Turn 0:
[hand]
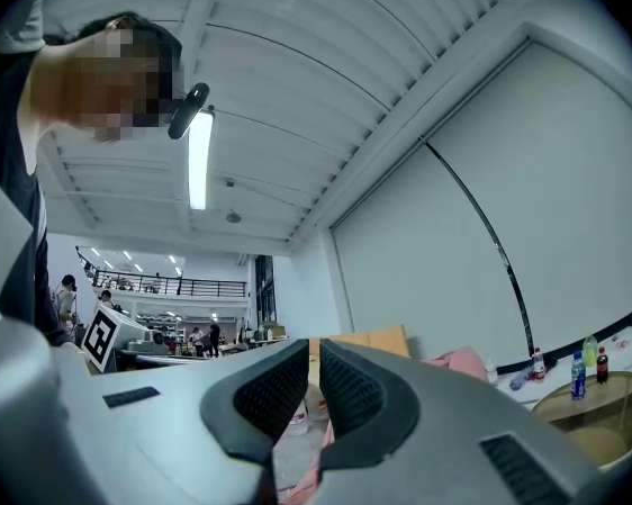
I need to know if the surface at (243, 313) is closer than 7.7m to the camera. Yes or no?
Yes.
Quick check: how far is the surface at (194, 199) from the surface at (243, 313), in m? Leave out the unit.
4.64
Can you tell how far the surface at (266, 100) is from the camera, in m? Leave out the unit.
1.22
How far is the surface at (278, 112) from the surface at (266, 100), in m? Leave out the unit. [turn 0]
0.16
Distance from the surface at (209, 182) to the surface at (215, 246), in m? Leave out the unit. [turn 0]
1.28
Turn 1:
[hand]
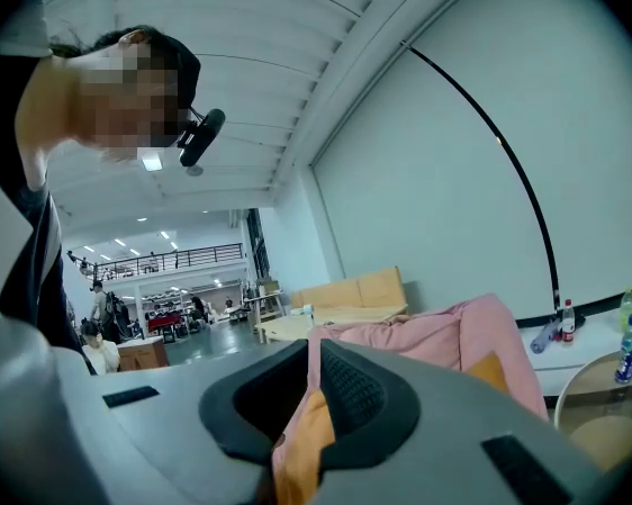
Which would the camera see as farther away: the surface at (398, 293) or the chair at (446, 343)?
surface at (398, 293)
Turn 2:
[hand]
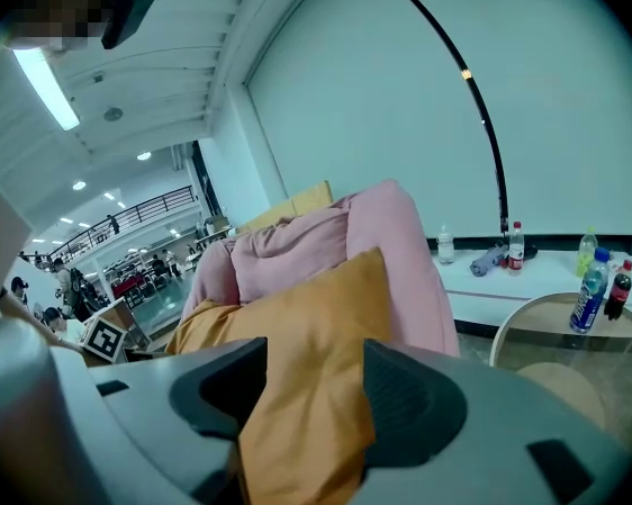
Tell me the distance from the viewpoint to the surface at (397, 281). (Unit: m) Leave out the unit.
0.21
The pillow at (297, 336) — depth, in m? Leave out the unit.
0.18
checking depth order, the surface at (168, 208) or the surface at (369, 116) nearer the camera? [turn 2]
surface at (369, 116)
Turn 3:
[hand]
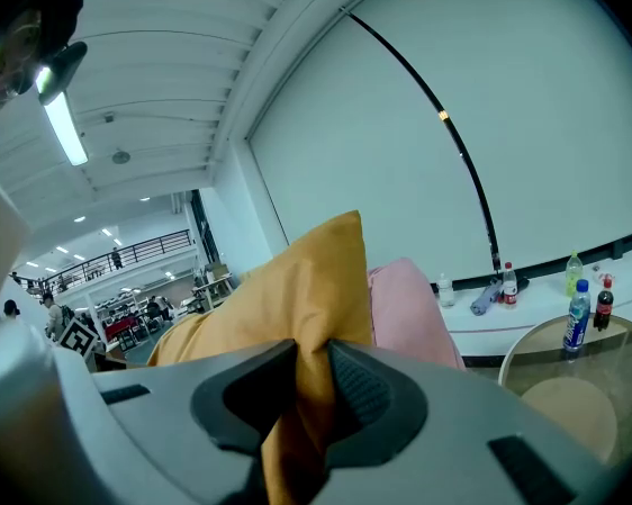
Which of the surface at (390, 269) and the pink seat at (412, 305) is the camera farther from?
surface at (390, 269)
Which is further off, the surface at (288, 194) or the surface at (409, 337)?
surface at (288, 194)
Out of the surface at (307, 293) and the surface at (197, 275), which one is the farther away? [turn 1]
surface at (197, 275)
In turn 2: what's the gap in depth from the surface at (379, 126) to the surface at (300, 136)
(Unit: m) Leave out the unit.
0.47
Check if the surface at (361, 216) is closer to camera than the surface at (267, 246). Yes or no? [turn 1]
Yes.
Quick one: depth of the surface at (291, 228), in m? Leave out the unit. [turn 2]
0.41
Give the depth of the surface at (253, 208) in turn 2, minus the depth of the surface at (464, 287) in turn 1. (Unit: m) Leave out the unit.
1.17
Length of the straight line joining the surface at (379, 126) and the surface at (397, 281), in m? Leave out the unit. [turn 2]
1.03
